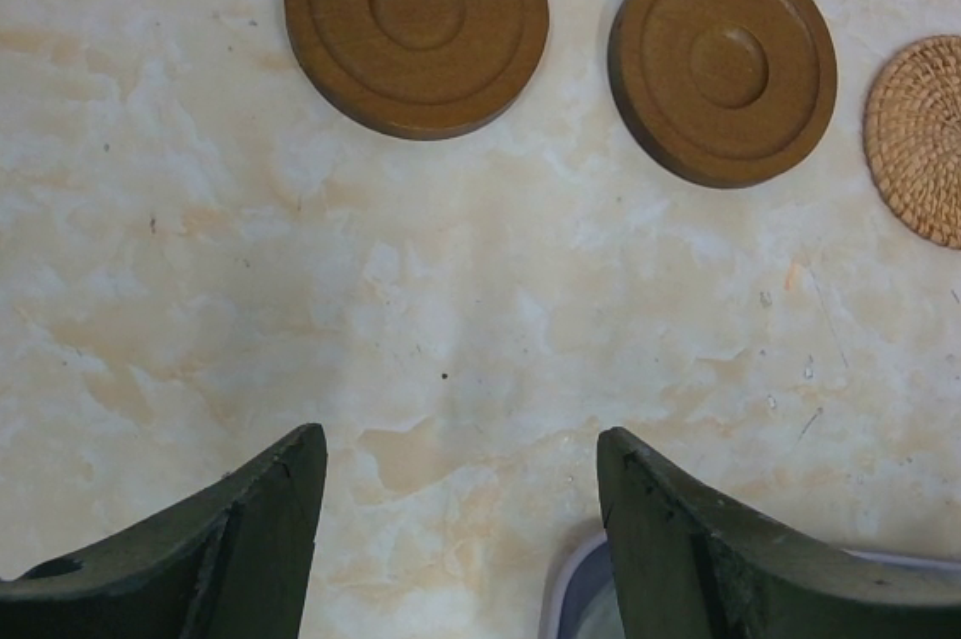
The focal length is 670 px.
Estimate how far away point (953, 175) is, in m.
0.32
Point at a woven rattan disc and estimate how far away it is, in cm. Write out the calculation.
Location: (931, 99)
Edge pixels: (928, 39), (928, 238)
Span in the image = 238 - 39 = 199 px
Actual span: about 9.9 cm
Distance = focal length * actual span / span in the image = 670 * 9.9 / 199 = 33.3 cm
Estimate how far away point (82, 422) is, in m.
0.25
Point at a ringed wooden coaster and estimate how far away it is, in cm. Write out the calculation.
Location: (420, 45)
Edge pixels: (291, 45), (543, 45)
Span in the image = 543 - 291 = 252 px
Actual span: about 10.4 cm
Distance = focal length * actual span / span in the image = 670 * 10.4 / 252 = 27.7 cm
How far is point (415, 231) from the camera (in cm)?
27.5
